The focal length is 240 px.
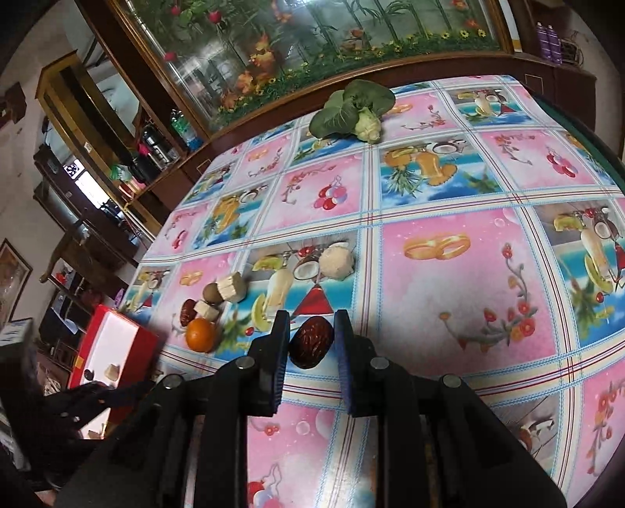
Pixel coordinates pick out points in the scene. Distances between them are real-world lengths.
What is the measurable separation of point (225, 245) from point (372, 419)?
0.857ft

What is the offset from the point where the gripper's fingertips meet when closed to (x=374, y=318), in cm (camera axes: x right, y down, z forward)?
(4.3, 0.5, 2.7)

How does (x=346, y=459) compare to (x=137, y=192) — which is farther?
(x=137, y=192)

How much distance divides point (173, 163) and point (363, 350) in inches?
68.50

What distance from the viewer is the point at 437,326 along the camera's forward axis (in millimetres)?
132

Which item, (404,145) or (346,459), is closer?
(346,459)

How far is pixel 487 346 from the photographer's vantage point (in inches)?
4.24

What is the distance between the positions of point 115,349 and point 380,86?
554 mm

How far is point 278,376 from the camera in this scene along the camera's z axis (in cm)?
8.0

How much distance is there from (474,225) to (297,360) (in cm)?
16.4

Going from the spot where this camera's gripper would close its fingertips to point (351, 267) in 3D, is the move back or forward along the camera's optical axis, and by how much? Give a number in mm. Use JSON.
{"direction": "forward", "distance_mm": 52}

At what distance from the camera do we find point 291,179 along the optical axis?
13.17 inches

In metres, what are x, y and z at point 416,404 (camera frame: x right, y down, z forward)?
(0.031, 0.043, 0.057)

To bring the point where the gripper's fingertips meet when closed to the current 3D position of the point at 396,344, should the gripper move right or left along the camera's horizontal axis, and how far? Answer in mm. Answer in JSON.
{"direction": "right", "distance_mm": 53}

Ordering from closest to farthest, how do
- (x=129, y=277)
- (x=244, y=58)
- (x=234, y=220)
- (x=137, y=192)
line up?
(x=234, y=220)
(x=244, y=58)
(x=137, y=192)
(x=129, y=277)

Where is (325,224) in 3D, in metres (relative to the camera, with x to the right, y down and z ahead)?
(0.016, -0.033, 0.237)

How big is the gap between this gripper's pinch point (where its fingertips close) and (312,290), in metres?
0.067

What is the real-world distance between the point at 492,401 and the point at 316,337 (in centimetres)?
11.0

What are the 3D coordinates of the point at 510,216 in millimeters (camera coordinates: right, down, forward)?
(166, -34, 145)

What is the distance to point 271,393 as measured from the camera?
7.0 cm

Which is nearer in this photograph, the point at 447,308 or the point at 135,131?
the point at 447,308

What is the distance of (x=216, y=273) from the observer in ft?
0.888

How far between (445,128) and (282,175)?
25.4 centimetres

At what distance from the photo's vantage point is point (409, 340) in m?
0.135

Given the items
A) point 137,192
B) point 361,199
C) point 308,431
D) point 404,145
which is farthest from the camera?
point 137,192

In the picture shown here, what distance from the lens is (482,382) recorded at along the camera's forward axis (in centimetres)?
9.7

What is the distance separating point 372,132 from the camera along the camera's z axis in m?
0.286
